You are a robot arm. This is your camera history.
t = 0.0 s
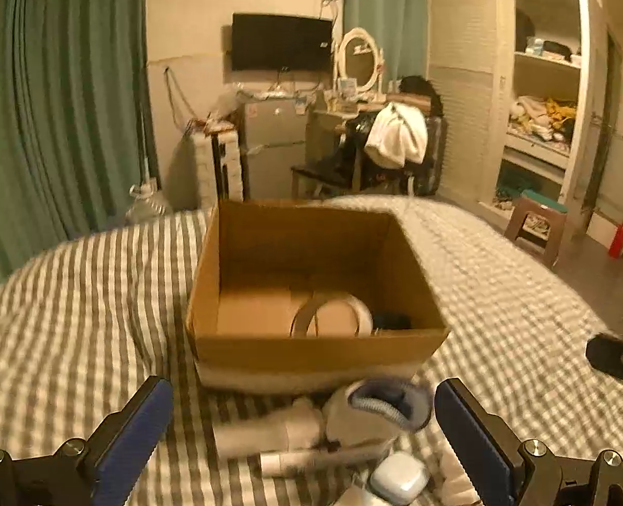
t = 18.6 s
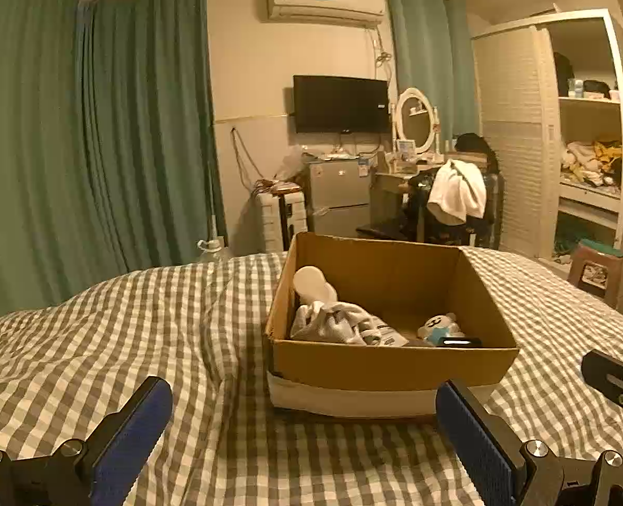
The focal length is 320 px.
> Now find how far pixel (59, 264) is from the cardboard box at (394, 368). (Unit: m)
I'd say 1.732 m.
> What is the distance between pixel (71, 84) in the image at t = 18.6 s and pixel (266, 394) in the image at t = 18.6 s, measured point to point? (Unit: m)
approx 2.367 m
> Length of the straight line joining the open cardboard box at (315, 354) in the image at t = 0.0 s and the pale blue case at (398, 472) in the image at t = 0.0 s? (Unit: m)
Estimated: 0.141 m.
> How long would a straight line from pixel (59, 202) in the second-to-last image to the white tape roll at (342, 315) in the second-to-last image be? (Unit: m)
It comes to 2.286 m.
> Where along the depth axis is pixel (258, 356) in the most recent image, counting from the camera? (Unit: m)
Roughly 0.353 m.
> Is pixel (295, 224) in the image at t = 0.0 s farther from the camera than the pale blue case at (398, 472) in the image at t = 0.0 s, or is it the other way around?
It would be pixel (295, 224) in the image at t = 0.0 s.
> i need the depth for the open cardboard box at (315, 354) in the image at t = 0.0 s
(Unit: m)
Roughly 0.238 m.
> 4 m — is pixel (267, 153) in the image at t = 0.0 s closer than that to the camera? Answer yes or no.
Yes.
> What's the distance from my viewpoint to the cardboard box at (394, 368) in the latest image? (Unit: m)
Looks like 0.230 m.
